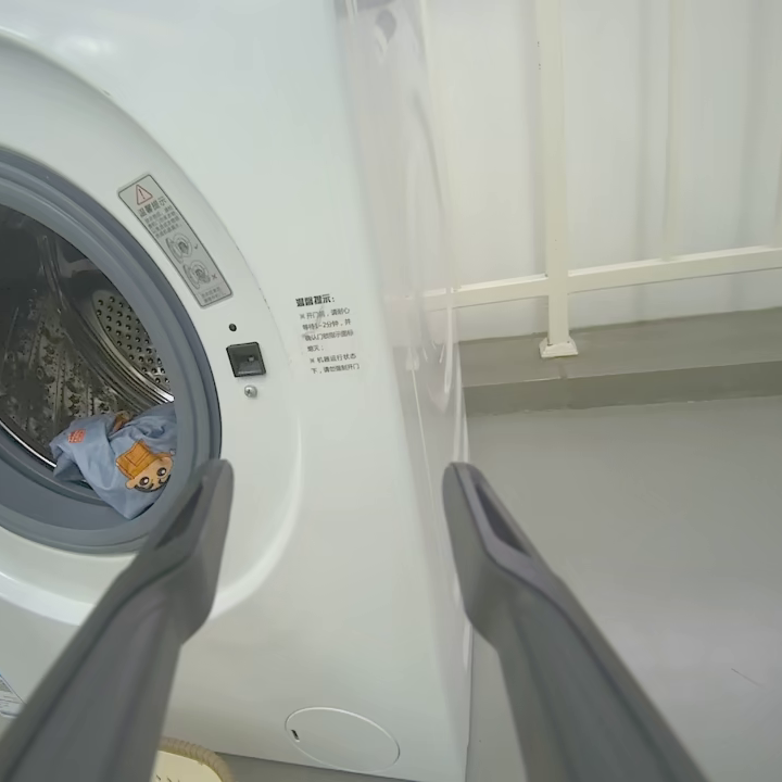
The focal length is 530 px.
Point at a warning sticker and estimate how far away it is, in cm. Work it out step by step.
Position in the image: (146, 199)
Edges: (133, 183), (220, 300)
Apparent size = √((220 - 133)² + (300 - 183)²) = 146 px
Actual size ≈ 8.2 cm
Depth = focal length × actual size / apparent size = 530 × 8.2 / 146 = 29.8 cm
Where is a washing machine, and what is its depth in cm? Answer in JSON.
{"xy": [11, 166], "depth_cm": 31.6}
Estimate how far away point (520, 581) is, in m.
0.075
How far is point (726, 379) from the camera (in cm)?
91.1
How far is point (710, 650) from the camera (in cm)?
56.2
